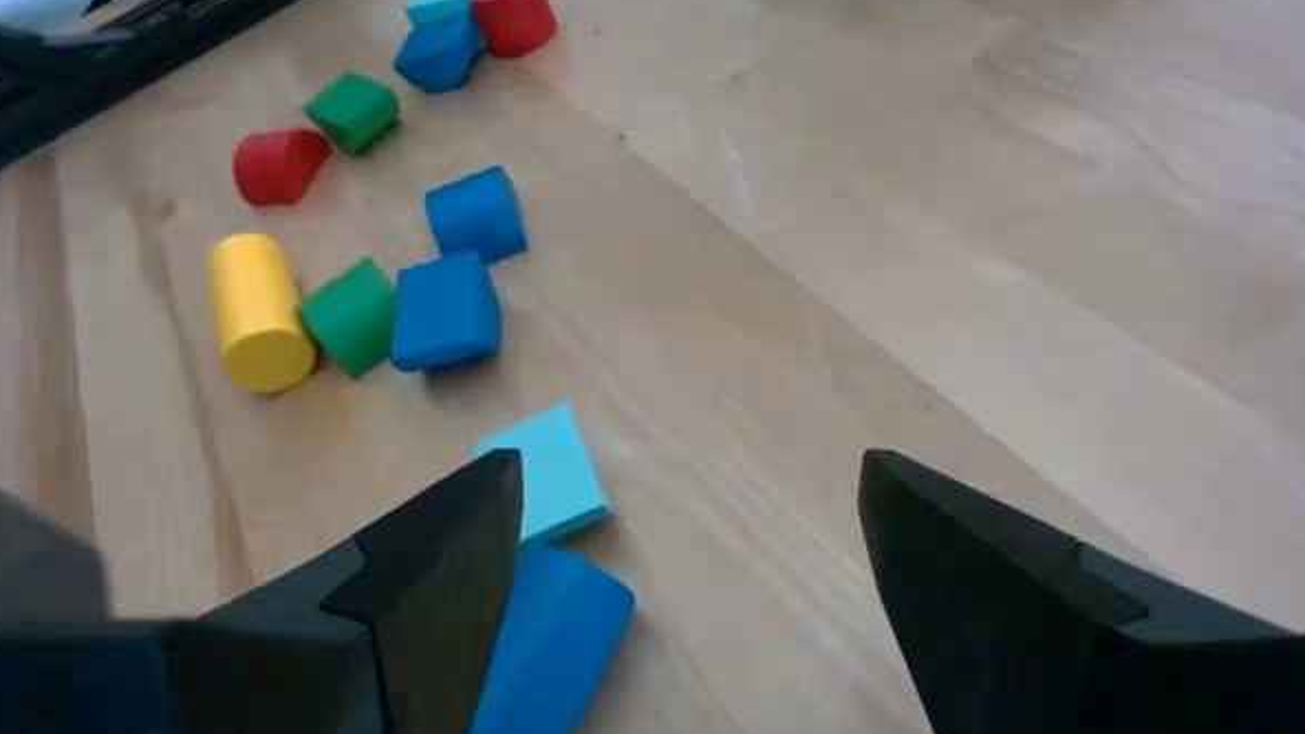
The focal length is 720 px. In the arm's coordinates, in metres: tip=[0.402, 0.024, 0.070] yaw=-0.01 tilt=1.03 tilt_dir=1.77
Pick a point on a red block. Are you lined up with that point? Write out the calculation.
Red block: pixel (514, 16)
Spot straight below the gripper: (780, 613)
Error right in the image ~ -0.084 m
Error up in the image ~ 0.272 m
Image right, in the arm's axes = (cos(yaw), sin(yaw)) = (cos(-0.01), sin(-0.01)) = (1.000, -0.010)
Image up, in the arm's axes = (-sin(yaw), cos(yaw)) = (0.010, 1.000)
Move = error right * image right + error up * image up = -0.084 * (1.000, -0.010) + 0.272 * (0.010, 1.000) = (-0.081, 0.273) m
Goal = tip + move = (0.402, 0.024) + (-0.081, 0.273) = (0.321, 0.297) m
Length of the move = sqrt((-0.081)**2 + 0.273**2) = 0.285 m
Lined up (within 0.02 m)? 0.285 >= 0.02, so no
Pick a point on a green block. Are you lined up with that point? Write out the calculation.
Green block: pixel (351, 109)
Spot straight below the gripper: (780, 613)
Error right in the image ~ -0.156 m
Error up in the image ~ 0.226 m
Image right, in the arm's axes = (cos(yaw), sin(yaw)) = (cos(-0.01), sin(-0.01)) = (1.000, -0.010)
Image up, in the arm's axes = (-sin(yaw), cos(yaw)) = (0.010, 1.000)
Move = error right * image right + error up * image up = -0.156 * (1.000, -0.010) + 0.226 * (0.010, 1.000) = (-0.154, 0.228) m
Goal = tip + move = (0.402, 0.024) + (-0.154, 0.228) = (0.248, 0.252) m
Length of the move = sqrt((-0.154)**2 + 0.228**2) = 0.275 m
Lined up (within 0.02 m)? 0.275 >= 0.02, so no
